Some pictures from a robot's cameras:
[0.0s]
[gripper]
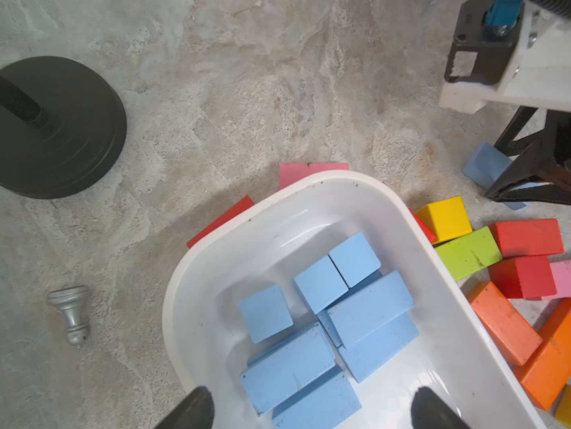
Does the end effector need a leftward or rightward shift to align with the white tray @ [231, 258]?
Left.
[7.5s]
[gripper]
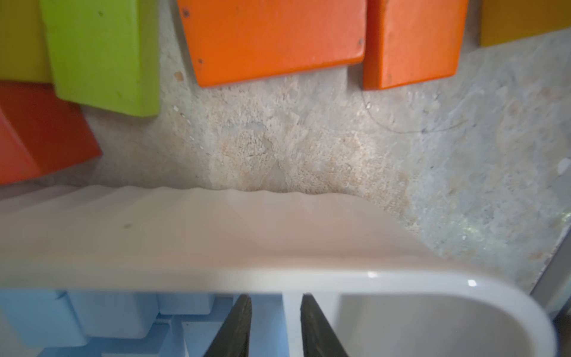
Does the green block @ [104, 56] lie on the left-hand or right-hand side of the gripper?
Left.
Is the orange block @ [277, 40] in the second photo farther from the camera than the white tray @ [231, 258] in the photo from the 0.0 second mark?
Nope.
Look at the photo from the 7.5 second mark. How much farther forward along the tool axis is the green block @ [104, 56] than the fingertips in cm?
1.9 centimetres.
